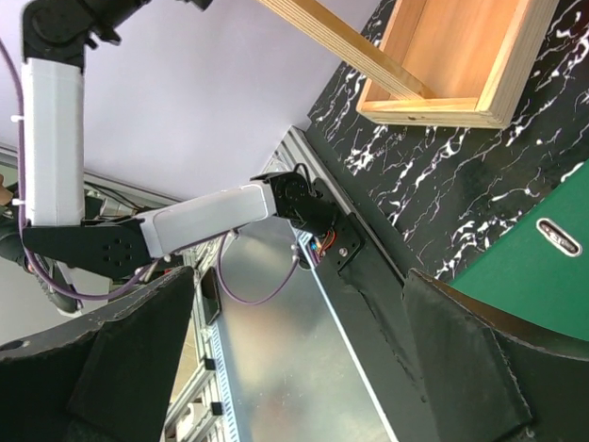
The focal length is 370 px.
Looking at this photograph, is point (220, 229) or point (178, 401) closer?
point (220, 229)

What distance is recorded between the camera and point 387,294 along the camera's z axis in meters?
0.514

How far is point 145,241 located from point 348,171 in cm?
37.3

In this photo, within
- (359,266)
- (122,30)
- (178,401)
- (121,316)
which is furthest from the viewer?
(178,401)

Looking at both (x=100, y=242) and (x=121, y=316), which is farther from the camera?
(x=100, y=242)

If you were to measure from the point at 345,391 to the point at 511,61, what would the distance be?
0.475 meters

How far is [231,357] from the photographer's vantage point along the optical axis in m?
0.808

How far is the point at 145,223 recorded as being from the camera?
0.476 metres

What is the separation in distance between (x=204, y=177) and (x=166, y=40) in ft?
1.024

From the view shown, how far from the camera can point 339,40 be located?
0.414 m

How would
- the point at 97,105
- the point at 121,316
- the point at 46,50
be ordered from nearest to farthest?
the point at 121,316, the point at 46,50, the point at 97,105

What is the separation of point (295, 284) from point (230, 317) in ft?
0.811

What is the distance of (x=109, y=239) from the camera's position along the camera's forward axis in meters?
0.437

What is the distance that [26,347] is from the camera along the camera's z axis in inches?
2.77

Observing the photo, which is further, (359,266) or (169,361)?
(359,266)

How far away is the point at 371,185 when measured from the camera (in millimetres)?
605

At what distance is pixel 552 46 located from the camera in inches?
16.67

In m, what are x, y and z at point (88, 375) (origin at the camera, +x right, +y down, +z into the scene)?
(-0.043, 0.032, 0.076)

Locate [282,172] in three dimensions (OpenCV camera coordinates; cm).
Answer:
(-1.9, -7.5, 57.6)

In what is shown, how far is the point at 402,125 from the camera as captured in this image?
58.5cm

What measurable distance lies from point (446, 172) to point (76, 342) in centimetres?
49.8

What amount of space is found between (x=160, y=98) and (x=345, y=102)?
0.372m

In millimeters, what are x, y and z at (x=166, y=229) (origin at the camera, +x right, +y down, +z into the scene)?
(-170, 11, 490)
